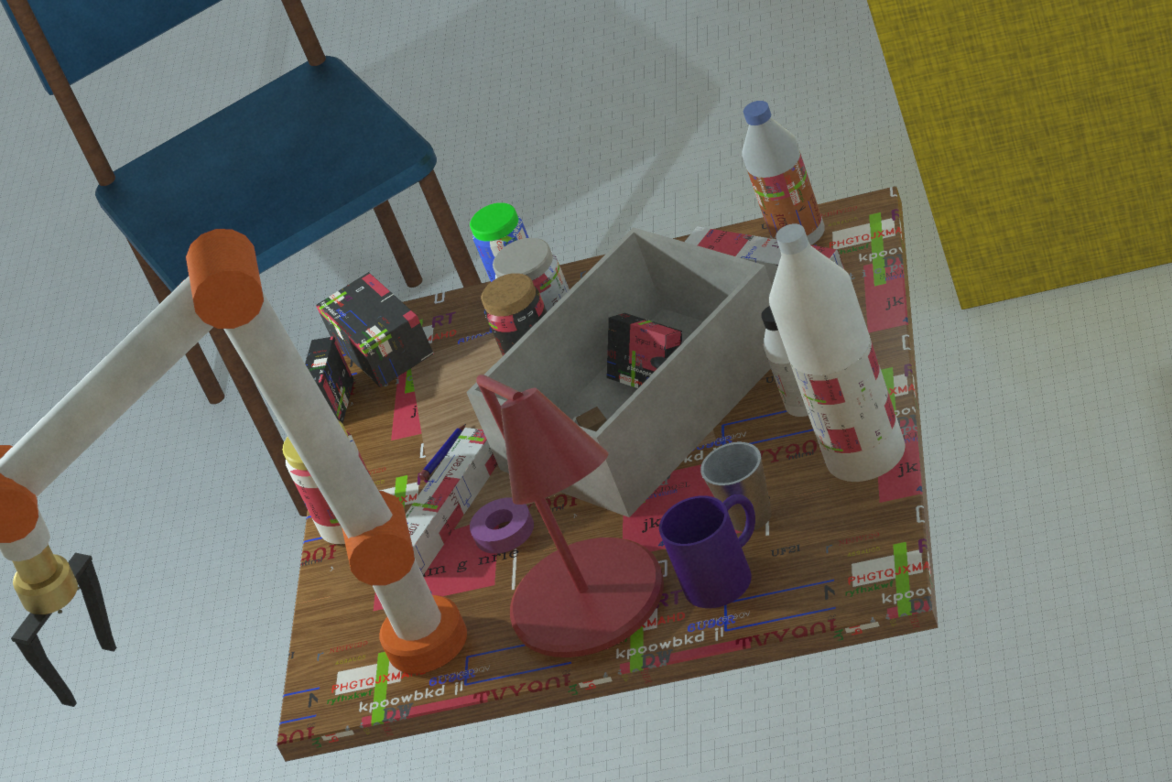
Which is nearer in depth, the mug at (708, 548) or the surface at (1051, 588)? mug at (708, 548)
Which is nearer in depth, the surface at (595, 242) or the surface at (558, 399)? surface at (558, 399)
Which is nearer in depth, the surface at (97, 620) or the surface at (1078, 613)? surface at (97, 620)
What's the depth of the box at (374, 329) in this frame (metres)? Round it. 3.9
